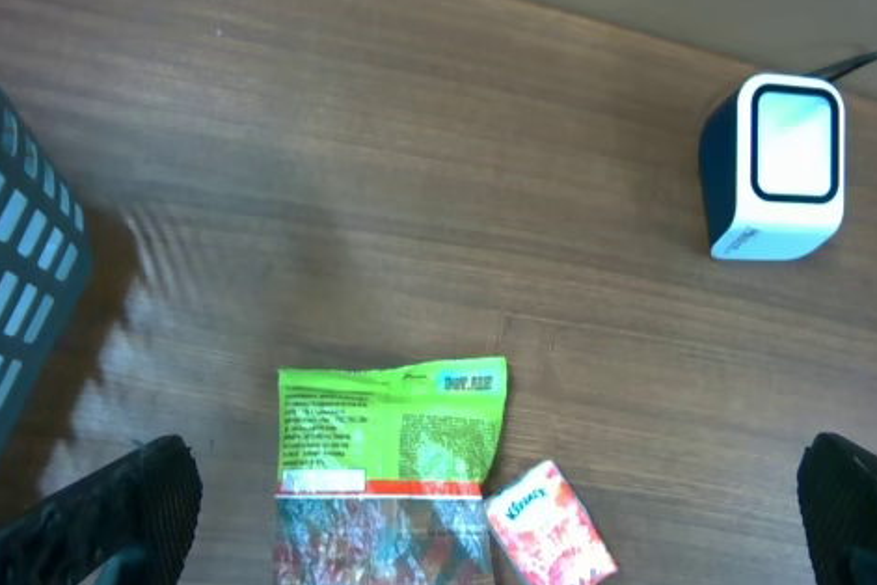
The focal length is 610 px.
[request] Turn the picture upside down. Is the white barcode scanner now to the left or right of the red-and-white tissue packet at (540, 522)?
[reply] left
[request] In a 180-degree rotated copy of this photo, is the gripper to the right of the white barcode scanner?
[reply] yes
[request] If fog creeps into the image from the top edge, which of the red-and-white tissue packet at (540, 522) or the white barcode scanner is swallowed first?
[reply] the white barcode scanner
